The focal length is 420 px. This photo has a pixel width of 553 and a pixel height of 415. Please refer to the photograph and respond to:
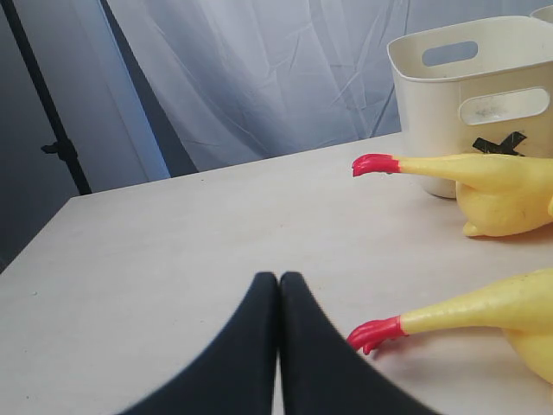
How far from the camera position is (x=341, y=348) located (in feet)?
0.258

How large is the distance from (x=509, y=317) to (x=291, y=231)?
281mm

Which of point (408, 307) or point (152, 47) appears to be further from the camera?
point (152, 47)

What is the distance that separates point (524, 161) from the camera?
1.262ft

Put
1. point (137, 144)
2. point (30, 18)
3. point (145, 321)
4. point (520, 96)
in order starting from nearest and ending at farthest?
1. point (145, 321)
2. point (520, 96)
3. point (30, 18)
4. point (137, 144)

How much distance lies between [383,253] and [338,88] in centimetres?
45.9

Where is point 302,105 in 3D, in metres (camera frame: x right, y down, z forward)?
(0.054, -0.164, 0.853)

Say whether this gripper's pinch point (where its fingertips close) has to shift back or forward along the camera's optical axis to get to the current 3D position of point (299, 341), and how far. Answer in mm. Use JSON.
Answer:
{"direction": "back", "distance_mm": 39}

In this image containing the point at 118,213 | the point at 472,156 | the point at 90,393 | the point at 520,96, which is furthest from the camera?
the point at 118,213

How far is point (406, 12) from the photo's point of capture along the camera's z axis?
72.7 cm

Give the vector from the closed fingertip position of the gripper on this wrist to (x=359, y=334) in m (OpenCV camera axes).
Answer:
(0.059, 0.076, 0.194)

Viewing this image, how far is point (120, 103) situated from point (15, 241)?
0.606 metres

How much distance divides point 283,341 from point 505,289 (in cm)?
21.8

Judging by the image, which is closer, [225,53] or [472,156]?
[472,156]

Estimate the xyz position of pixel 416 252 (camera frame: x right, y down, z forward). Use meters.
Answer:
(0.141, 0.064, 0.427)

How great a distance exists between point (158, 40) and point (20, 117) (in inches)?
17.93

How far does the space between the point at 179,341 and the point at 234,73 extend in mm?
589

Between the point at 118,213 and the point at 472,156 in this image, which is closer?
the point at 472,156

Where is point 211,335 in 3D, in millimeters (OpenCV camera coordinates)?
(-59, 135, 391)

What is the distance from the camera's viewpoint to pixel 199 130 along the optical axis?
0.979m

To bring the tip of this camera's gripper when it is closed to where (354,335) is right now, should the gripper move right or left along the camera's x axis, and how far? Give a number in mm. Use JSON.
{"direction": "right", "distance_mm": 57}

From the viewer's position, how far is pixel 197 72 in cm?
87.7

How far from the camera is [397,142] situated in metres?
0.659

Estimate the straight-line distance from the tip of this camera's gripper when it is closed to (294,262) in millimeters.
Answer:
340

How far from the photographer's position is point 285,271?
1.453ft

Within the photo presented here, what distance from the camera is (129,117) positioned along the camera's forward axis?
3.383 ft

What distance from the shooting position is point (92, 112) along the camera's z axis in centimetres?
104.3
